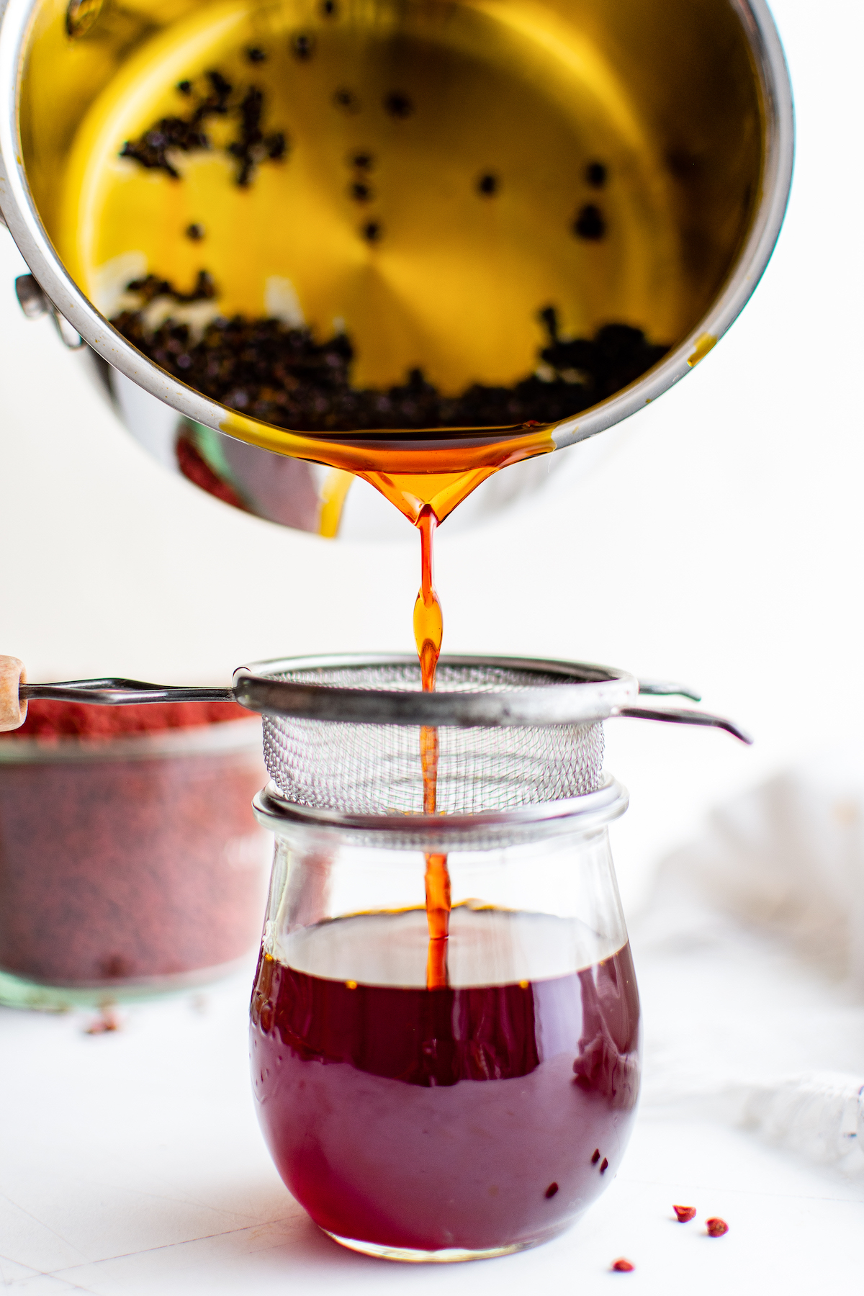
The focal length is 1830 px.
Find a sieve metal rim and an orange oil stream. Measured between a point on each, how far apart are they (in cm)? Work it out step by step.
Sieve metal rim: pixel (435, 708), depth ≈ 32.0 cm
Orange oil stream: pixel (425, 508), depth ≈ 39.5 cm
Gap in the image plane ≈ 4.1 cm
Depth gap = 39.5 − 32.0 = 7.5 cm
Straight-line distance = √(gap in the image plane² + depth gap²) = √(4.1² + 7.5²) = 8.5 cm
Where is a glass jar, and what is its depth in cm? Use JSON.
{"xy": [457, 1049], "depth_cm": 32.5}
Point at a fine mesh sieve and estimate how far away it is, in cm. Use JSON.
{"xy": [397, 751], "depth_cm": 35.5}
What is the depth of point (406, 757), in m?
0.355
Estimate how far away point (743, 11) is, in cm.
36.4
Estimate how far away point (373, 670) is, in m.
0.397
